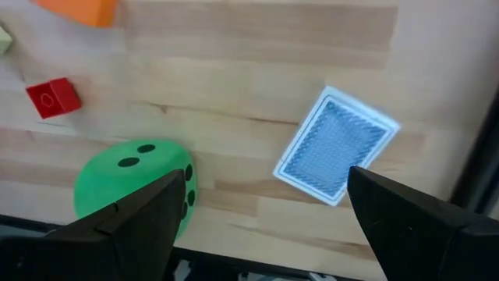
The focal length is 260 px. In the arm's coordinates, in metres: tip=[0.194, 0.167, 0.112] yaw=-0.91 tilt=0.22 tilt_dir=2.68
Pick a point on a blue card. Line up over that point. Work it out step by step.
Blue card: pixel (335, 144)
Spot straight below the gripper: (290, 97)
Offset right in the picture ≈ 0.041 m
Offset up in the picture ≈ -0.032 m
Picture right, in the arm's axes = (cos(yaw), sin(yaw)) = (cos(-0.91), sin(-0.91)) = (0.614, -0.790)
Picture up, in the arm's axes = (-sin(yaw), cos(yaw)) = (0.790, 0.614)
Move = offset right × picture right + offset up × picture up = 0.041 × (0.614, -0.790) + (-0.032) × (0.790, 0.614) = (0.000, -0.052) m
Goal = tip + move = (0.194, 0.167) + (0.000, -0.052) = (0.194, 0.115) m
Length of the move = √(0.000² + (-0.052)²) = 0.052 m
Lined up already (within 0.02 m)? 0.052 ≥ 0.02, so no
